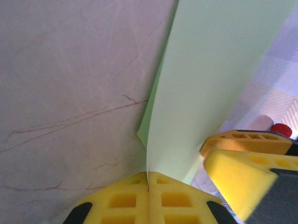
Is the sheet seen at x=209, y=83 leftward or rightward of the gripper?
right
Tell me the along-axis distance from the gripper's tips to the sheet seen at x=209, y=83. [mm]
28
